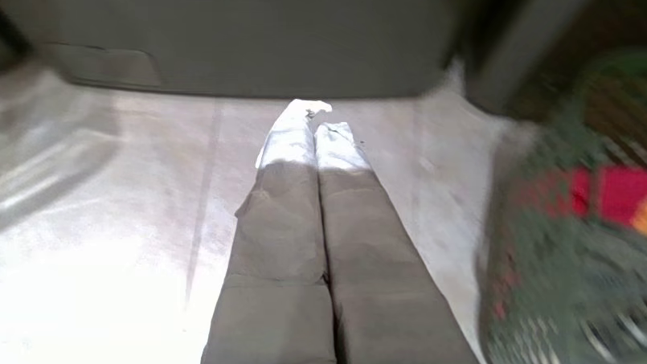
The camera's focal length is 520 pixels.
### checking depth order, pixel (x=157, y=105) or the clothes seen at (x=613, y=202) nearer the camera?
the clothes seen at (x=613, y=202)

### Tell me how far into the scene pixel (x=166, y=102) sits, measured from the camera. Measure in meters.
~0.861 meters

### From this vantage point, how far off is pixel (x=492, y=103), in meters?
~0.849 meters

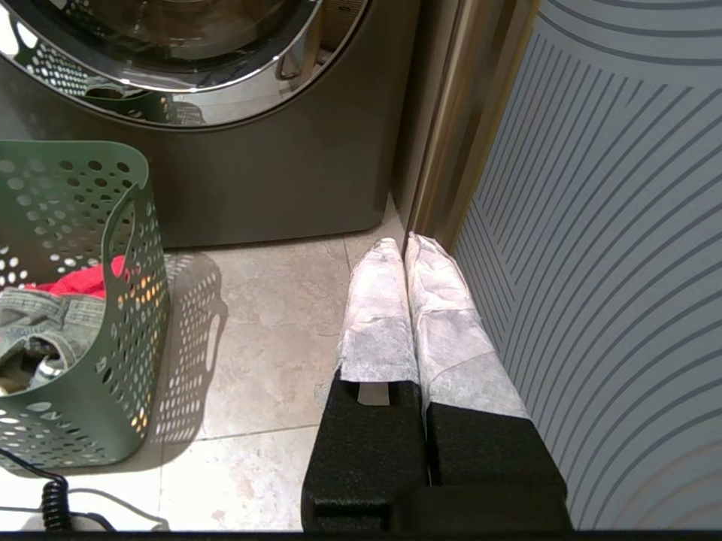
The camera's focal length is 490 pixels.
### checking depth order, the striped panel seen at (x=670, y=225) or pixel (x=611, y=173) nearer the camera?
the striped panel seen at (x=670, y=225)

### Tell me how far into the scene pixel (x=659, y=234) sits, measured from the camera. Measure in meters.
~0.249 meters

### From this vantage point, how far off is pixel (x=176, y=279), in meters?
~0.913 meters

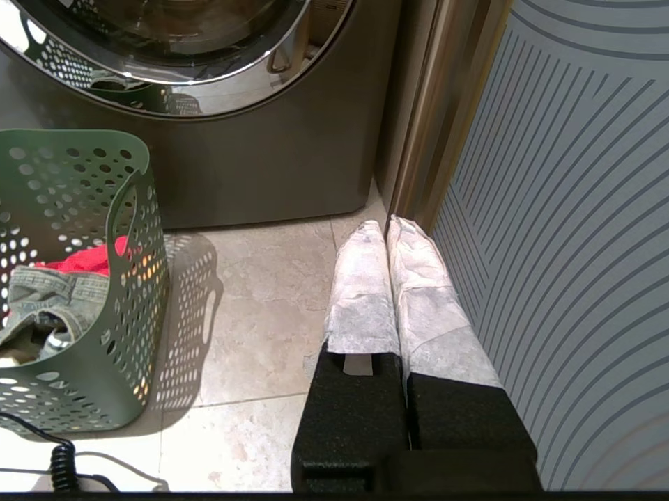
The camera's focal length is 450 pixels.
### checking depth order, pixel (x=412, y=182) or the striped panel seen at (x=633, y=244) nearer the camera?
the striped panel seen at (x=633, y=244)

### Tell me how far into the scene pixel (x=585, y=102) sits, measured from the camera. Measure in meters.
~0.266 meters

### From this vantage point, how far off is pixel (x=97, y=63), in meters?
~0.644 meters

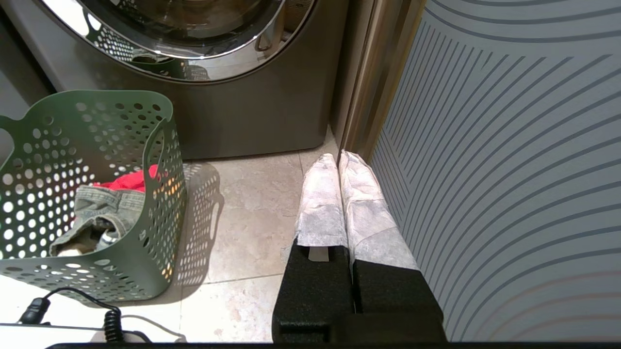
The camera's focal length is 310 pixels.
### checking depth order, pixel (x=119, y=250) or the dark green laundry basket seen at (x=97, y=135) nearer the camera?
pixel (x=119, y=250)

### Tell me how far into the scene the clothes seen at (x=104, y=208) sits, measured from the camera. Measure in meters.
~0.637 meters

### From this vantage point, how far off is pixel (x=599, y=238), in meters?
~0.185 meters

